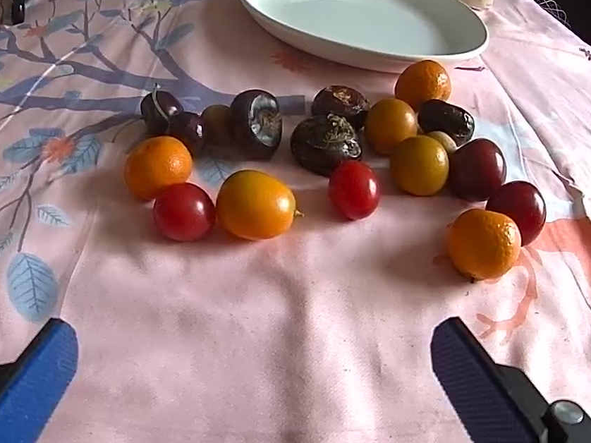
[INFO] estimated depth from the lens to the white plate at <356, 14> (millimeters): 426
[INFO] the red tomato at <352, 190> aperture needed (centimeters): 3.0
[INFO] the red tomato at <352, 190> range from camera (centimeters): 22.8
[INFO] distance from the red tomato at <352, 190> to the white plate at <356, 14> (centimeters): 28.1
